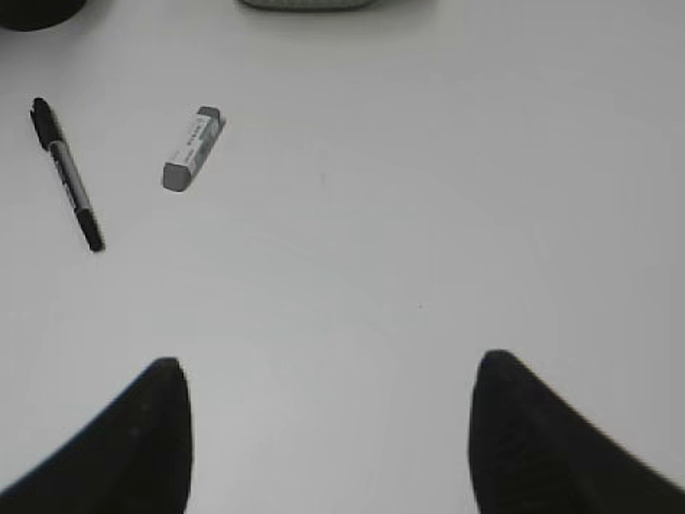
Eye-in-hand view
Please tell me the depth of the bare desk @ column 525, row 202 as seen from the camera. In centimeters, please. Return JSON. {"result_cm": 41.4}
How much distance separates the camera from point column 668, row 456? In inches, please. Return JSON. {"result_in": 12.8}
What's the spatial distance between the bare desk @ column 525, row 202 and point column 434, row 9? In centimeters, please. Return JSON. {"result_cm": 18.7}
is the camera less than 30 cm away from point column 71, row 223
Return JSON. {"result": false}
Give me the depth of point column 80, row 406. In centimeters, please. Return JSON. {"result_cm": 35.8}
